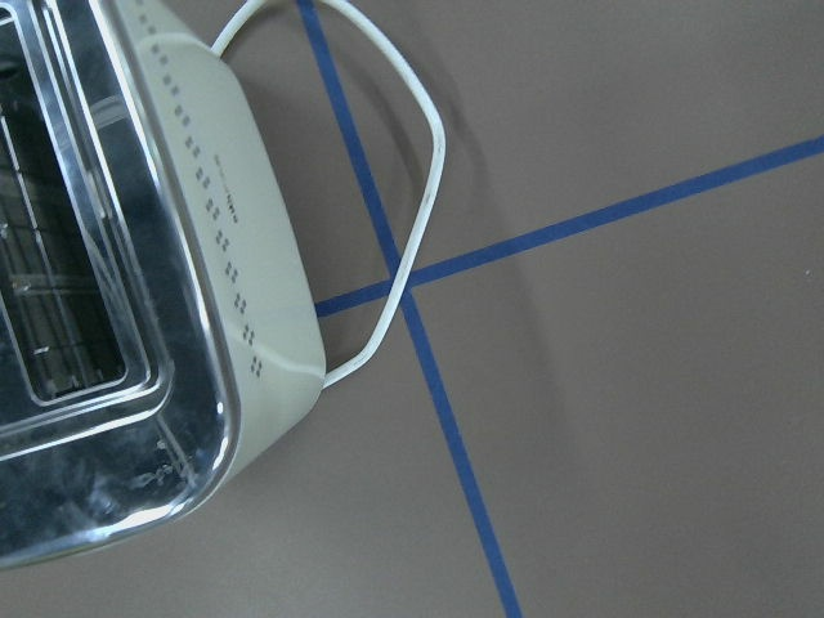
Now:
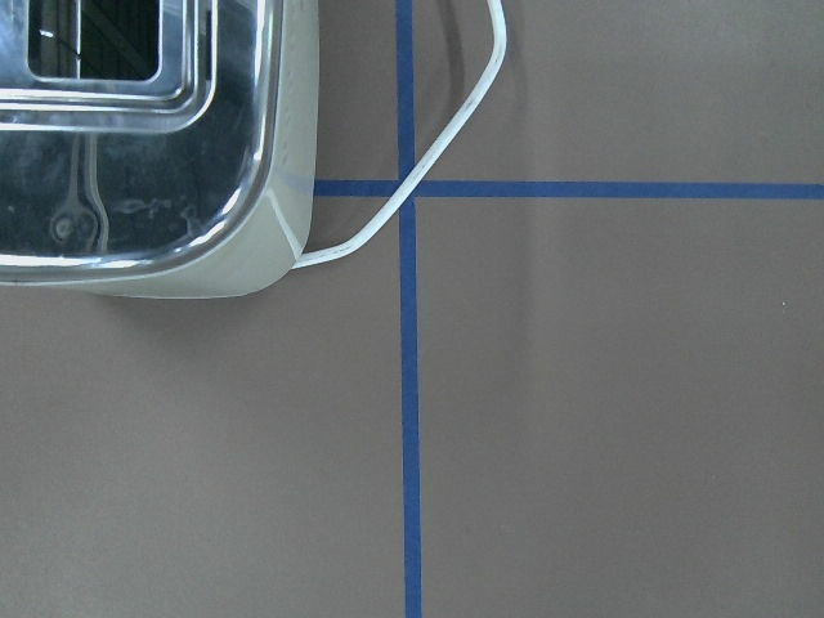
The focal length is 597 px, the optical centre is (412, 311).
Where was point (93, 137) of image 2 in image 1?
[98, 437]
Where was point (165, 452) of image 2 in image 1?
[270, 571]
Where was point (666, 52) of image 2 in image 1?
[606, 66]
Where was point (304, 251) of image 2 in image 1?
[328, 371]
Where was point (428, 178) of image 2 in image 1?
[416, 267]
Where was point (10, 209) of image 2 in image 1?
[61, 508]
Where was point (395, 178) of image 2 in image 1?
[387, 277]
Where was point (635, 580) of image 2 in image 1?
[729, 578]
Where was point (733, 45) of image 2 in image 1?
[674, 33]
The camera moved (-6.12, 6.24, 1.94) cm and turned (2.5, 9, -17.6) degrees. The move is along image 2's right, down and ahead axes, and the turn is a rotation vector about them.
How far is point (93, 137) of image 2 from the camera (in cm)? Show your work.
Match in image 1: (98, 437)
Lens distortion: small
With the camera's turn undone = (98, 437) rotated by (-2.5, -9, 17.6) degrees = (-67, 351)
Disparity in y = 351 - 137 = 214 px
Pixels from centre = 351 - 311 = 40 px
Depth = (focal length * move down - pixels from centre * move ahead) / disparity = (597 * 6.24 - 40 * 1.94) / 214 = (3725.28 - 77.6) / 214 = 3647.68 / 214 = 17.0 cm
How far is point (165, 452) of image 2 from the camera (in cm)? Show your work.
Match in image 1: (270, 571)
Lens distortion: small
With the camera's turn undone = (270, 571) rotated by (-2.5, -9, 17.6) degrees = (79, 545)
Disparity in y = 545 - 452 = 93 px
Pixels from centre = 545 - 311 = 234 px
Depth = (focal length * move down - pixels from centre * move ahead) / disparity = (597 * 6.24 - 234 * 1.94) / 93 = (3725.28 - 453.96) / 93 = 3271.32 / 93 = 35.2 cm
